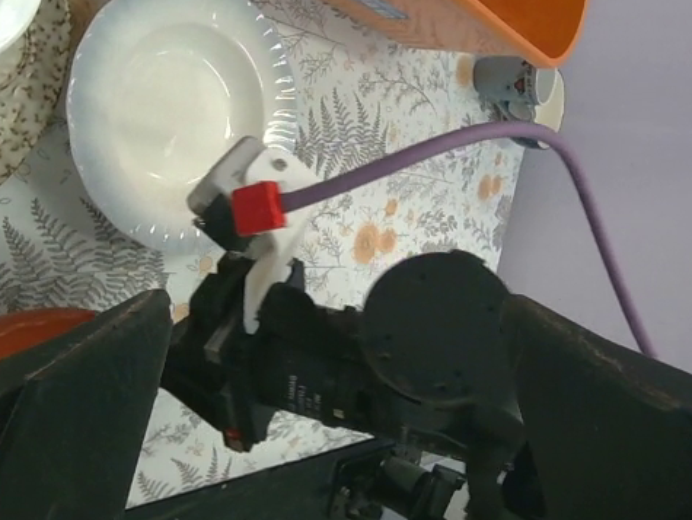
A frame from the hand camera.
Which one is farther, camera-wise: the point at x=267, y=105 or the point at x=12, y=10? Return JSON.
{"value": "point at x=267, y=105"}
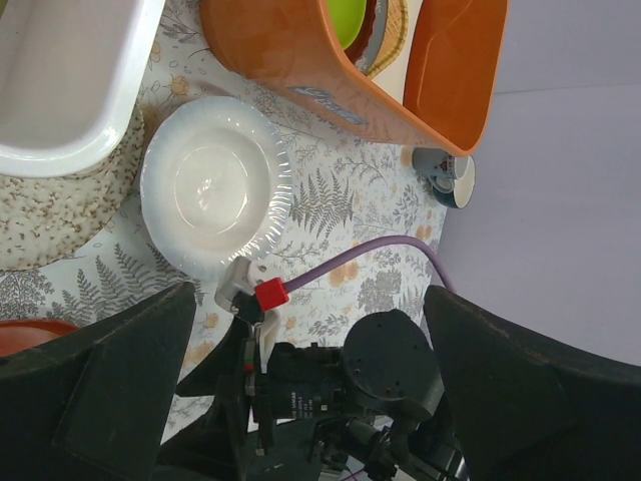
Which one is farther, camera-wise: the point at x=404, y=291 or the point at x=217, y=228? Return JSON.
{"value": "point at x=404, y=291"}
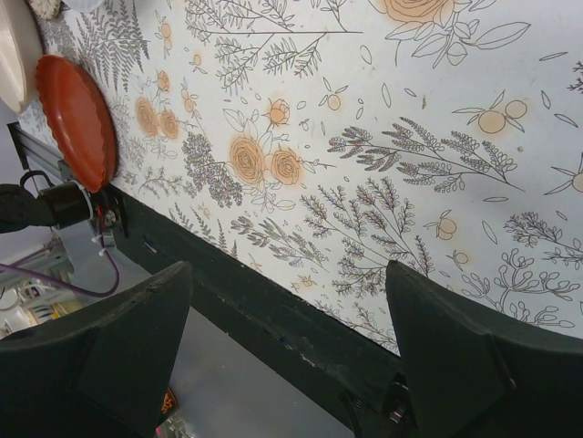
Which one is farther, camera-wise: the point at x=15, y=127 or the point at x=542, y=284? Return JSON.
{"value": "point at x=15, y=127"}
